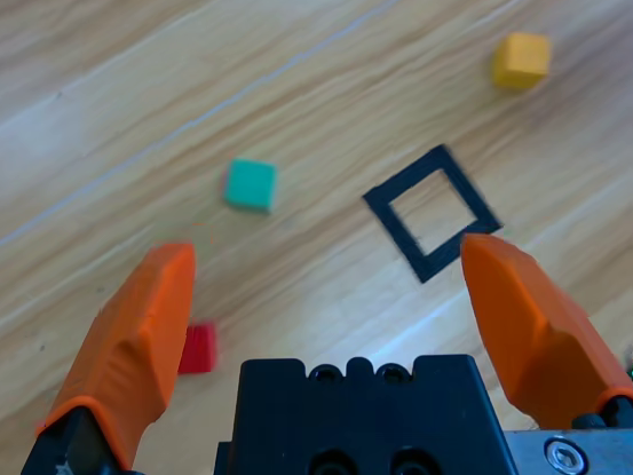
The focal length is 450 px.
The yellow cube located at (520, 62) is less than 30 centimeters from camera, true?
no

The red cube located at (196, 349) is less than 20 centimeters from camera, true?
no

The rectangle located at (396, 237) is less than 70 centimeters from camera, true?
yes

